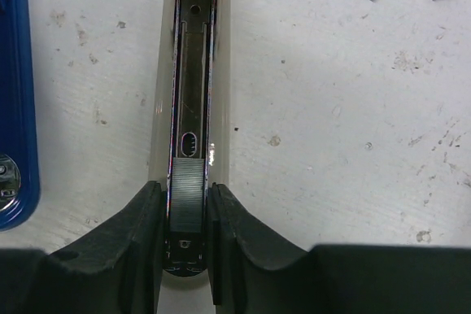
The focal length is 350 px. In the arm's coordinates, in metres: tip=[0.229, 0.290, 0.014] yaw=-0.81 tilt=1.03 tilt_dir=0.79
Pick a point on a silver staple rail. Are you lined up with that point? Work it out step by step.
Silver staple rail: pixel (191, 73)
Going straight down, the gripper lands at: (185, 189)
Offset right in the image ≈ 0.003 m
Offset up in the image ≈ 0.045 m
Image right, in the arm's axes = (cos(yaw), sin(yaw)) = (cos(-0.81), sin(-0.81)) = (0.689, -0.724)
Image up, in the arm's axes = (-sin(yaw), cos(yaw)) = (0.724, 0.689)
Move = offset right × image right + offset up × image up = 0.003 × (0.689, -0.724) + 0.045 × (0.724, 0.689) = (0.035, 0.029) m
Goal = tip + move = (0.229, 0.290) + (0.035, 0.029) = (0.264, 0.319) m
Distance to move = √(0.035² + 0.029²) = 0.045 m
Lined up (within 0.02 m)? 0.045 ≥ 0.02, so no
